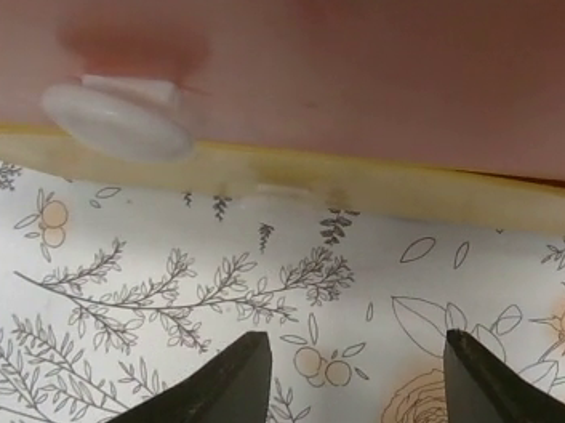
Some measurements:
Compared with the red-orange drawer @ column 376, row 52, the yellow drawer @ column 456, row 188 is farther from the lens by 6cm.
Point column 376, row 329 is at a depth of 19cm.
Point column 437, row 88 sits 8cm from the camera.
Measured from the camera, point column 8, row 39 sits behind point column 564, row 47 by 3cm.
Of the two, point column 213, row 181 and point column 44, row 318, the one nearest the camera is point column 213, row 181.
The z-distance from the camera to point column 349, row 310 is 20cm.
